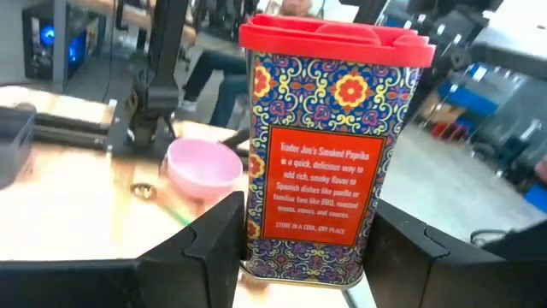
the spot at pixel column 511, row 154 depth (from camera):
163.1in
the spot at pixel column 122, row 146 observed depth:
21.9in
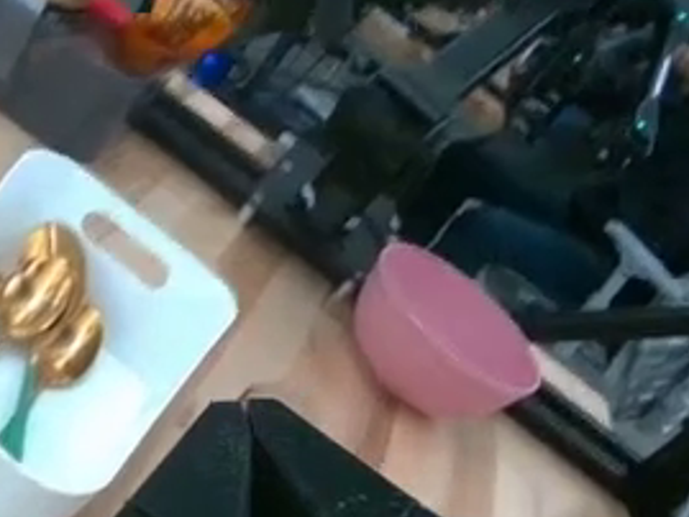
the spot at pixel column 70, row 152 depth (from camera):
23.6in
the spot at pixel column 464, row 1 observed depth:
22.6in
